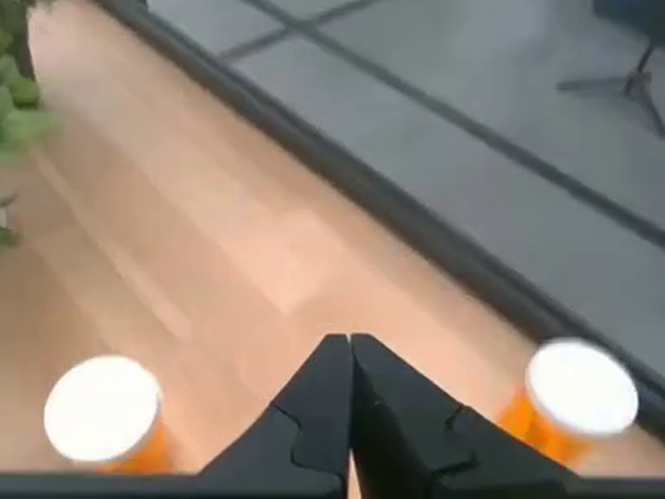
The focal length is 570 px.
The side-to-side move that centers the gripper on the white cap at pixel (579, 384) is 5 inches right.
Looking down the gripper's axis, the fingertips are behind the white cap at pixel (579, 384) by 5 inches.
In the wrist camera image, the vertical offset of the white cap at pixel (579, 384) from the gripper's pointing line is 3 inches down.
